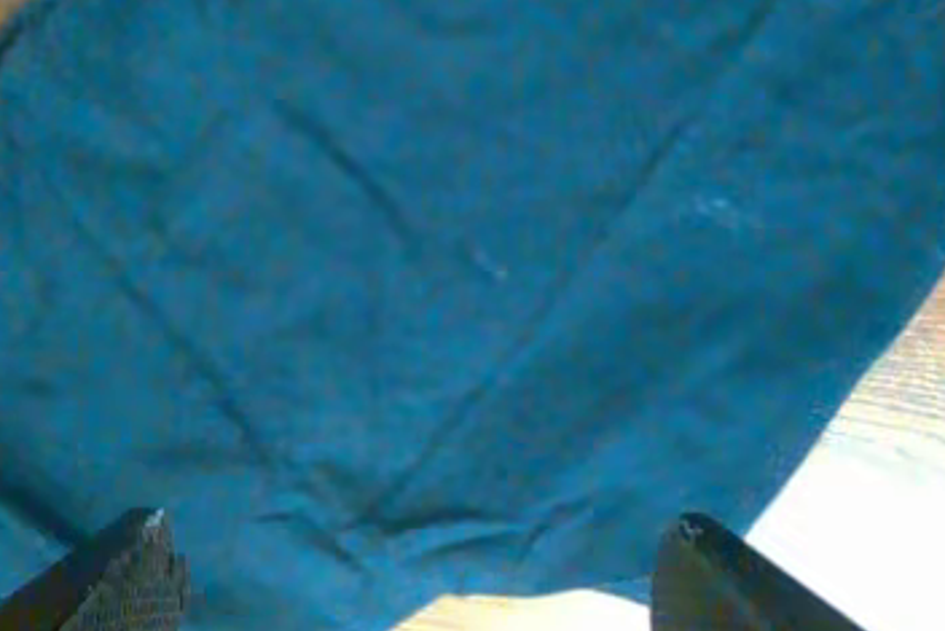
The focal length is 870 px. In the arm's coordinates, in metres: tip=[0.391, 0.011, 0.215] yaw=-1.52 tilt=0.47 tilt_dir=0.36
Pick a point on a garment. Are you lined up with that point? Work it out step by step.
Garment: at (395, 251)
Spot straight below the gripper: (511, 345)
Offset right in the picture ~ -0.043 m
Offset up in the picture ~ 0.034 m
Picture right, in the arm's axes = (cos(yaw), sin(yaw)) = (cos(-1.52), sin(-1.52)) = (0.051, -0.999)
Picture up, in the arm's axes = (-sin(yaw), cos(yaw)) = (0.999, 0.051)
Move = offset right * picture right + offset up * picture up = -0.043 * (0.051, -0.999) + 0.034 * (0.999, 0.051) = (0.032, 0.045) m
New position = tip + move = (0.391, 0.011) + (0.032, 0.045) = (0.423, 0.056) m
Length of the move = sqrt(0.032**2 + 0.045**2) = 0.055 m
Lined up (within 0.02 m)? 0.055 >= 0.02, so no
